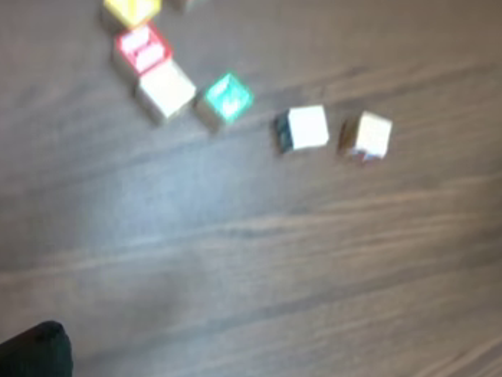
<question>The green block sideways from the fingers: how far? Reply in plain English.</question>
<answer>Roughly 60 millimeters left.</answer>
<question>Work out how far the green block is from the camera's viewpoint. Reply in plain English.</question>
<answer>Around 351 millimeters.</answer>
